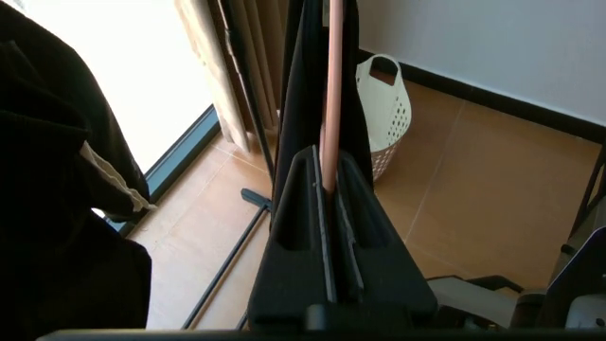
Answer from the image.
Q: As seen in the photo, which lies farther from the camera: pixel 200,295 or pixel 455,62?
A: pixel 455,62
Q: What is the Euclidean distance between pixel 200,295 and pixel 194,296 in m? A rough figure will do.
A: 0.02
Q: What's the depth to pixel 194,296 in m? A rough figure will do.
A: 1.14
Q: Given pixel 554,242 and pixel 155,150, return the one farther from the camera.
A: pixel 155,150
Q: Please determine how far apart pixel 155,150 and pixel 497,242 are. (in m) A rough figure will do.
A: 1.47
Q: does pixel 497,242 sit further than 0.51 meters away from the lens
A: Yes
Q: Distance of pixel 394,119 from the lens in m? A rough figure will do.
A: 1.27
